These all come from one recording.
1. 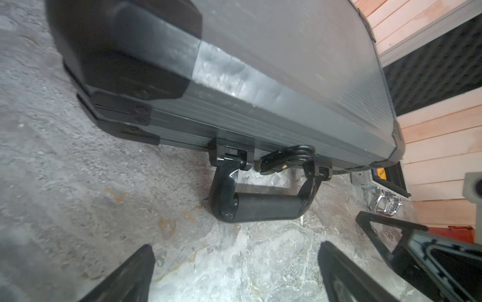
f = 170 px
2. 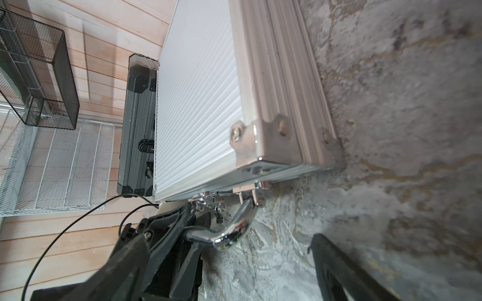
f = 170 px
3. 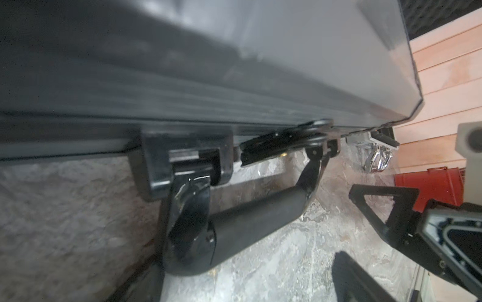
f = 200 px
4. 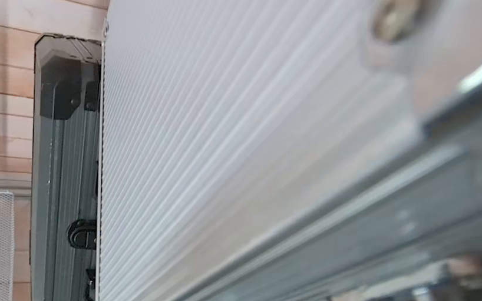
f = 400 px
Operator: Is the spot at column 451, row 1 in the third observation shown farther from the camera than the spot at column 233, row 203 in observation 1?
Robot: yes
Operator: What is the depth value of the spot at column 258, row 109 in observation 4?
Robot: about 0.077 m
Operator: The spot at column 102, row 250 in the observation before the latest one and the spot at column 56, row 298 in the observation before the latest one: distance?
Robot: about 0.018 m
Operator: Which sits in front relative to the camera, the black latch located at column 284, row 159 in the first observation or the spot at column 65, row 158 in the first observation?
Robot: the spot at column 65, row 158 in the first observation
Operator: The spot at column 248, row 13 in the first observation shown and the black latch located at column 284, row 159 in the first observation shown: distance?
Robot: about 0.106 m
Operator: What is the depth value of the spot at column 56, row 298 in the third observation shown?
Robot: about 0.077 m
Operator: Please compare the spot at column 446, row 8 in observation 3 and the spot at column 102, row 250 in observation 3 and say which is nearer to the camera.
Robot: the spot at column 102, row 250 in observation 3
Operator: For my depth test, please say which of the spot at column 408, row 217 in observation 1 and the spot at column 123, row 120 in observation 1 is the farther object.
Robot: the spot at column 408, row 217 in observation 1
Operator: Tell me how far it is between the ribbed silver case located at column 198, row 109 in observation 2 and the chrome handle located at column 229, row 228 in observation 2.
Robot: about 0.080 m
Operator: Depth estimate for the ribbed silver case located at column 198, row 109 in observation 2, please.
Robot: about 0.120 m
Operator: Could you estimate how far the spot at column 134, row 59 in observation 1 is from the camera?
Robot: about 0.062 m
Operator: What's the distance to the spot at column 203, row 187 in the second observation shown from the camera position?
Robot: about 0.117 m
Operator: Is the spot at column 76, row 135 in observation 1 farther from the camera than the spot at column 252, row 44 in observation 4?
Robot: yes
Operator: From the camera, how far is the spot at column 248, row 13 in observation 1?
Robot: about 0.089 m
